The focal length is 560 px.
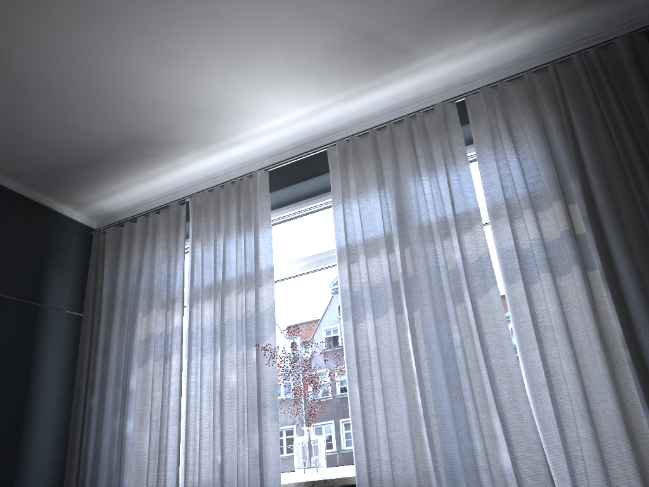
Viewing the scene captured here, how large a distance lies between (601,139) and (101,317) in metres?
3.35

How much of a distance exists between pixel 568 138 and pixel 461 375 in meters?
1.32

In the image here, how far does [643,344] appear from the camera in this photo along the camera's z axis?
2355 mm

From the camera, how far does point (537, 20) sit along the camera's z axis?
3.04 metres

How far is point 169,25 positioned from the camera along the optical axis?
2.88m

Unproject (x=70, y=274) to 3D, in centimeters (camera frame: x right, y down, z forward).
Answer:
(-196, 17, 432)

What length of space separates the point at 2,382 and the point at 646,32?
427 cm

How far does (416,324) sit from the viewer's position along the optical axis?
2844mm

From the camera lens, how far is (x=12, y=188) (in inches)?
159

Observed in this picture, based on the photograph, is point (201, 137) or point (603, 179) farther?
point (201, 137)

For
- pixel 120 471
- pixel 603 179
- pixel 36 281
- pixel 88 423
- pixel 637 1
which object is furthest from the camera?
pixel 36 281

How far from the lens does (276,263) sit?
395cm

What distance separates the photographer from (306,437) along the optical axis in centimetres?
313

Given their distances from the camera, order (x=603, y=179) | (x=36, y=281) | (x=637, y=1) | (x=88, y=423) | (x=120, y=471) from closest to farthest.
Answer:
(x=603, y=179), (x=637, y=1), (x=120, y=471), (x=88, y=423), (x=36, y=281)

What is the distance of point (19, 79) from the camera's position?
10.3 ft

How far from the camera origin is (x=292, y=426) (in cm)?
346

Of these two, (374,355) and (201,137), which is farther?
(201,137)

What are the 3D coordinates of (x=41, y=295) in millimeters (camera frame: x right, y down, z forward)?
(-2040, 308, 4052)

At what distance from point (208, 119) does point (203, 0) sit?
0.92 meters

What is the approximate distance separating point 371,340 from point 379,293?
25 cm

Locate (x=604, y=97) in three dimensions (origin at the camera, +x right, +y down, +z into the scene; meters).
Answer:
(1.42, -0.78, 2.85)

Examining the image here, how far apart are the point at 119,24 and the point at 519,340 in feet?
8.26
